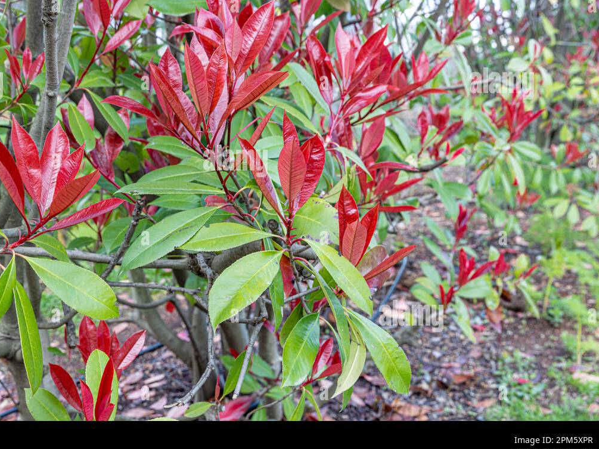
- Distance of the red leaf at x=27, y=161 from the lens? Tell me briefly.
- Its depth is about 21.5 in.
- Determine whether point x=87, y=287 is located at a distance greater than 40 in from the camera.
- No
- Please report the distance between the lens and point x=66, y=161. Tell me briefly.
- Roughly 21.9 in from the viewpoint.
